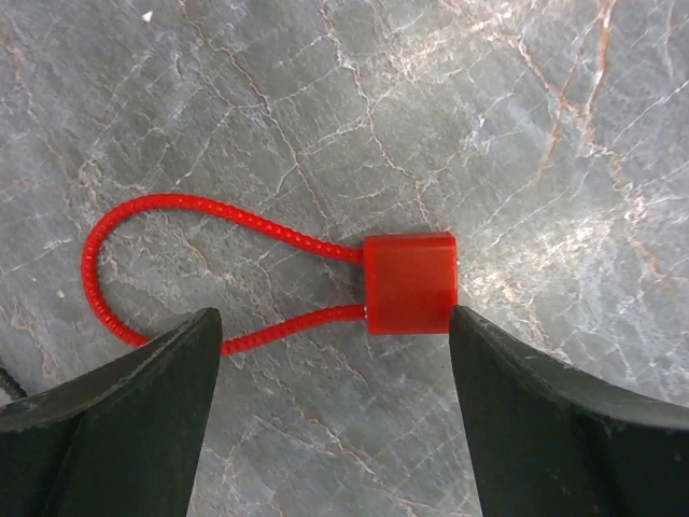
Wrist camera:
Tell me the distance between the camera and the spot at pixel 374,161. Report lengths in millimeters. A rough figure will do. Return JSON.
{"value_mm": 166}

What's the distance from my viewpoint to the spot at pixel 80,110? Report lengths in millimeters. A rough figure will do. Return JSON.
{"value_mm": 168}

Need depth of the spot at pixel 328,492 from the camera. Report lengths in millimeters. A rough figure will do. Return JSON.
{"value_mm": 190}

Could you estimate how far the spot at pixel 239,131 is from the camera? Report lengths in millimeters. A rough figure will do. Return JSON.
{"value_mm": 166}

